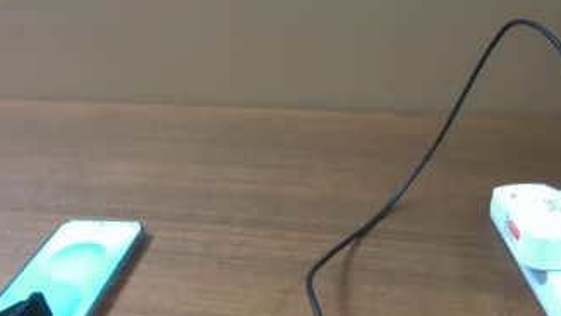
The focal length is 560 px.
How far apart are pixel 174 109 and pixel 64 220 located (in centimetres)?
23.2

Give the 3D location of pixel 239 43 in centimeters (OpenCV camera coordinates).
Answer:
(-4.6, -13.1, 63.8)

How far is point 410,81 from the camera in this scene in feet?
2.036

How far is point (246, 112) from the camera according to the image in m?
0.653

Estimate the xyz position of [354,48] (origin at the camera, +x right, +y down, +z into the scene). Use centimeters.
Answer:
(8.4, -12.2, 61.5)

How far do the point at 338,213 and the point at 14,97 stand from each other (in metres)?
0.486

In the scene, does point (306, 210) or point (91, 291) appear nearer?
point (91, 291)

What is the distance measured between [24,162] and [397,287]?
15.50 inches

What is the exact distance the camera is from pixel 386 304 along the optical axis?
364mm

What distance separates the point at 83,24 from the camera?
663 mm

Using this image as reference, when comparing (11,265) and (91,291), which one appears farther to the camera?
(11,265)

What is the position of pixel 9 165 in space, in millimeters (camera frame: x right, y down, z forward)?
(-265, 7, 566)

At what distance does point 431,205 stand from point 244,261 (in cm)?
16.5

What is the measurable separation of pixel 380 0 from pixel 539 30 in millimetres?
166

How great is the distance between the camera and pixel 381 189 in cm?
48.8

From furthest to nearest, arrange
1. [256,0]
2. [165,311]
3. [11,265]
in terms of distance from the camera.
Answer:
[256,0] → [11,265] → [165,311]

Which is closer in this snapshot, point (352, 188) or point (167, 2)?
point (352, 188)

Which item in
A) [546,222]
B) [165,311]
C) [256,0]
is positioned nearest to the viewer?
[546,222]

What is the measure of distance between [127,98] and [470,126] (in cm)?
41.1

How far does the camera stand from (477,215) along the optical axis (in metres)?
0.445

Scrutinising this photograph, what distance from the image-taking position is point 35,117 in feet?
2.192

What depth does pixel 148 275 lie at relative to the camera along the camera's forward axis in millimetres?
406

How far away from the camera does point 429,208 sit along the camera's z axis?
0.459 metres
